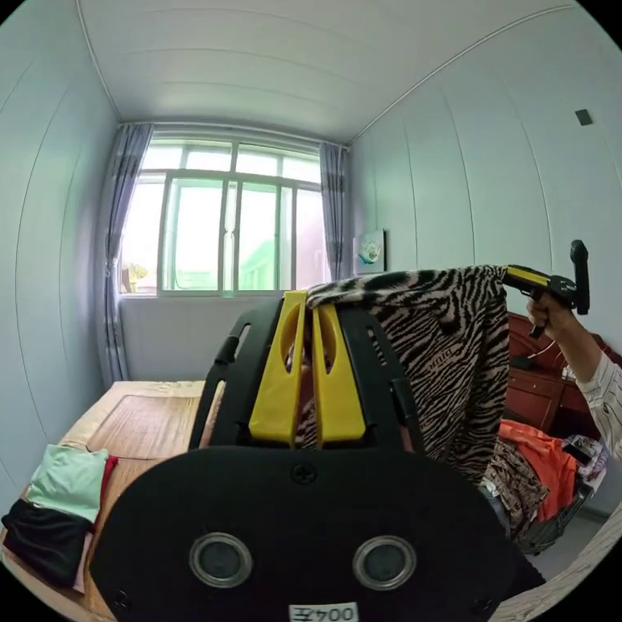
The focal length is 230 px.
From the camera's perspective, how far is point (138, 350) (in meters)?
2.137

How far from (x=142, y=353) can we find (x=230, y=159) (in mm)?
2604

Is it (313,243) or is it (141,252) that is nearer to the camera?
(141,252)

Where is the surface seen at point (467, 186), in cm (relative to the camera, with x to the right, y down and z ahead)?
(125.5, -96.2, 138.1)

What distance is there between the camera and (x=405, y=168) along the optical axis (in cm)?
195.8

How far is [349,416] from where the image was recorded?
6.8 cm

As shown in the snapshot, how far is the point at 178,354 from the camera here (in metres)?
2.324

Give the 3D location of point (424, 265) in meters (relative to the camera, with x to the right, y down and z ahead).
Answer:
(1.038, -0.404, 1.909)

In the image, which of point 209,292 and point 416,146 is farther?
point 209,292

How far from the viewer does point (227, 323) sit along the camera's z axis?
2502 millimetres

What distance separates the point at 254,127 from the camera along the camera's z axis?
2.277 m

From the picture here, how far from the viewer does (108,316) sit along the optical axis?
6.277 feet

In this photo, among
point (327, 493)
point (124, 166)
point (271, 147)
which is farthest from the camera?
point (271, 147)

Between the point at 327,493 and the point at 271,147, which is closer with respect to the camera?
the point at 327,493

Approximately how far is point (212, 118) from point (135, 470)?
11.243 ft

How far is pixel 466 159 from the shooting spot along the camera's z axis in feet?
4.354

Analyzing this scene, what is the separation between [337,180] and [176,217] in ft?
7.171

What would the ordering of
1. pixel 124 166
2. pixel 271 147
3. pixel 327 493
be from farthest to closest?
1. pixel 271 147
2. pixel 124 166
3. pixel 327 493

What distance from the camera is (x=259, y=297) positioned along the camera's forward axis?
8.586 feet

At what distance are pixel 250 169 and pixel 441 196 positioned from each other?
7.489 ft

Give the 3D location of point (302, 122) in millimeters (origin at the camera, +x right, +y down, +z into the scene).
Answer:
(-94, -2407, 2307)

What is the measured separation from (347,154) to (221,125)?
1816 mm

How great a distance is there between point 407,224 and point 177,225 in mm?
2567
